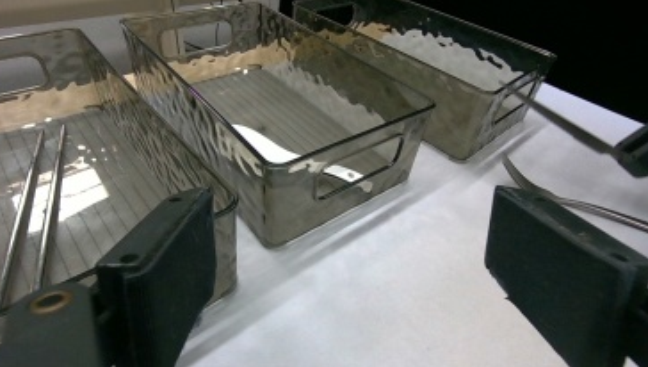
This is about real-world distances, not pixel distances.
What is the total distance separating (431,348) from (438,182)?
0.161 metres

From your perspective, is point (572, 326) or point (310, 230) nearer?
point (572, 326)

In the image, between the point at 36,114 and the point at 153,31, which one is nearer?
the point at 36,114

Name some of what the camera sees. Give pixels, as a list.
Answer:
- knife (568, 123)

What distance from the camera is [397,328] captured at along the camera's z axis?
9.28 inches

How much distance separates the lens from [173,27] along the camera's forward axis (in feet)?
1.295

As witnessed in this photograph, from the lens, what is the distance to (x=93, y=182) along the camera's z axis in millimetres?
296

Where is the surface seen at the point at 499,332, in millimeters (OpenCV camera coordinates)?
(110, 93, 241)

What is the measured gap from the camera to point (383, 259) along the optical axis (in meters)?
0.276

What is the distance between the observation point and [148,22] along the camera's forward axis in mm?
380

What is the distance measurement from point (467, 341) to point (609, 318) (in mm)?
191

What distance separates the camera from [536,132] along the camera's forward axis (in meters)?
0.437

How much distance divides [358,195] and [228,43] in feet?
0.858

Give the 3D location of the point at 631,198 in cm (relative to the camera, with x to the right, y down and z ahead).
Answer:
(29.1, 1.4, 36.4)

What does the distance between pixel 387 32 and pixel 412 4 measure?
0.174 feet

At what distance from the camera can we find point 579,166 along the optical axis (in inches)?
15.56

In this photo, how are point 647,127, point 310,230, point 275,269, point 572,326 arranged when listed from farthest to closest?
point 647,127 > point 310,230 > point 275,269 > point 572,326

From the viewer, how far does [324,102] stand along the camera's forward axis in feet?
1.338
